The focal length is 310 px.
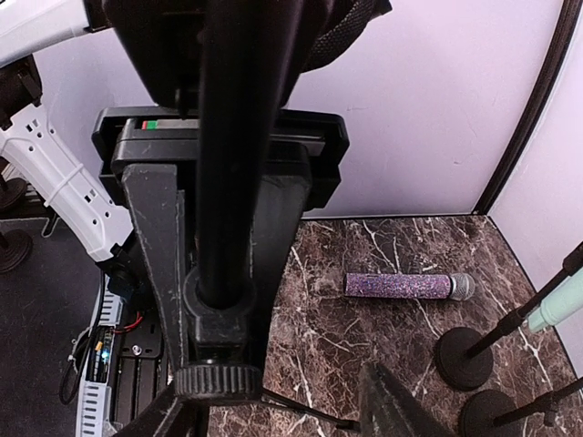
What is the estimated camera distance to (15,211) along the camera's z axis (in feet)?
1.75

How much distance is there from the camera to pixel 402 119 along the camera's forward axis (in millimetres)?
521

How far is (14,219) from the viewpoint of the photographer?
0.52 meters

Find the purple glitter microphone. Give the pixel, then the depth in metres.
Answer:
[401,287], 0.466 metres

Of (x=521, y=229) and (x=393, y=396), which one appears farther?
(x=521, y=229)

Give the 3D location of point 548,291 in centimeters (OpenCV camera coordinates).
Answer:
(29.7, 8.1, 25.4)

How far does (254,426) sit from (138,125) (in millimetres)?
373

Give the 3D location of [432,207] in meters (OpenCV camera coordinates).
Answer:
(0.358, -0.029, 0.691)

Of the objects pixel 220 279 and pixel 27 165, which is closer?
pixel 220 279

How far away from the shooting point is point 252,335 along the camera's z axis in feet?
0.30

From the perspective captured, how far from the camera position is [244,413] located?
0.34 meters

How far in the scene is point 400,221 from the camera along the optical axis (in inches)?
24.41

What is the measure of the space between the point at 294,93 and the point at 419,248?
0.37m

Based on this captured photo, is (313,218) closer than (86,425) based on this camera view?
No

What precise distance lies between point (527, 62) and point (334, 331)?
63.6 cm

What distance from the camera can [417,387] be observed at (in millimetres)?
376

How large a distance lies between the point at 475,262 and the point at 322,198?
56.7 centimetres

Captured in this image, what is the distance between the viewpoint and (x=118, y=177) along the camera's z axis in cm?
10.1
